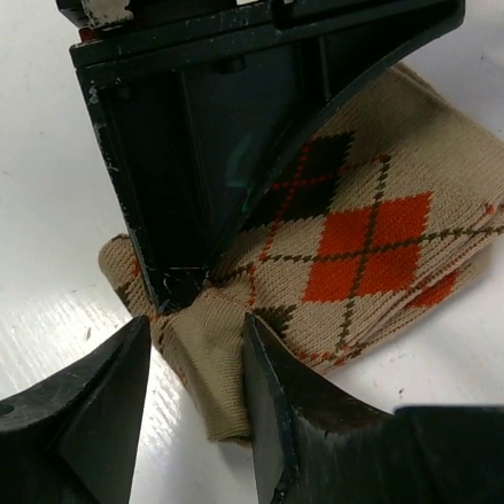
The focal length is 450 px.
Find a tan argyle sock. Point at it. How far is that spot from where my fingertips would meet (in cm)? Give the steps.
Where the fingertips would meet: pixel (194, 329), depth ~ 14.9 cm
Tan argyle sock: pixel (378, 223), depth ~ 15.7 cm
Forward = object depth - fingertip depth = 15.7 - 14.9 = 0.8 cm
Right of the fingertips ~ 6.4 cm
Down from the fingertips ~ -3.6 cm
Total distance = sqrt(forward**2 + right**2 + down**2) = sqrt(0.8**2 + 6.4**2 + (-3.6)**2) = 7.4 cm
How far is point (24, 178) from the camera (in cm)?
21.4
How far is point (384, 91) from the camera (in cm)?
16.3
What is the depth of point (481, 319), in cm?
15.7
